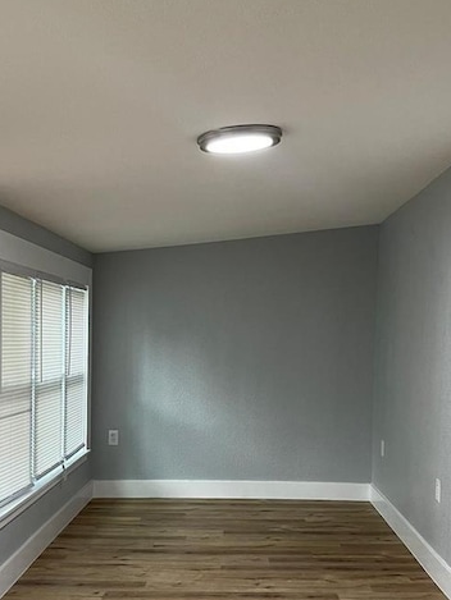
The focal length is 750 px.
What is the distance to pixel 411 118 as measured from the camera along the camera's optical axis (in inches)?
114

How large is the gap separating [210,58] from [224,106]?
449mm

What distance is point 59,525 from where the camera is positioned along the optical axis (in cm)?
492

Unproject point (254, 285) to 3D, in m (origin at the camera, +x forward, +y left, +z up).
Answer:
(6.07, -0.23, 0.11)

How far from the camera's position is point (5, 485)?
381 cm

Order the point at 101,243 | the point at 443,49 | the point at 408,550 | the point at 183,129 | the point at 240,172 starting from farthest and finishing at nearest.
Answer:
the point at 101,243 > the point at 408,550 > the point at 240,172 > the point at 183,129 > the point at 443,49

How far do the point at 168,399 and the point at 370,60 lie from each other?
421cm

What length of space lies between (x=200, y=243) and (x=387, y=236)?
1.48 m

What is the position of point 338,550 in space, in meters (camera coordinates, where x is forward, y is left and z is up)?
(4.50, -0.70, -1.55)

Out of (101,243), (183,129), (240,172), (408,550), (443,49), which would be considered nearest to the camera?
(443,49)

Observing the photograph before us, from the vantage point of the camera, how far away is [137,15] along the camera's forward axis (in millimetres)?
1790

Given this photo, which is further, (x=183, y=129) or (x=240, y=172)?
(x=240, y=172)

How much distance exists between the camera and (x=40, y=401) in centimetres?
451

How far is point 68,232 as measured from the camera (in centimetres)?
494

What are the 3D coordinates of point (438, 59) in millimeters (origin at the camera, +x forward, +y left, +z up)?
(2228, -615, 687)

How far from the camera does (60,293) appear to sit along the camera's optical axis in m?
5.01

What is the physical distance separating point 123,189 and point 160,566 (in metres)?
2.09

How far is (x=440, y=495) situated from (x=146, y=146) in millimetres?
2341

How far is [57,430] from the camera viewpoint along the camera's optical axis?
4.93 metres

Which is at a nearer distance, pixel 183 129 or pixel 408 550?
pixel 183 129

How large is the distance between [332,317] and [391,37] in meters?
4.10

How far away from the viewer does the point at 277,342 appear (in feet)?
19.8
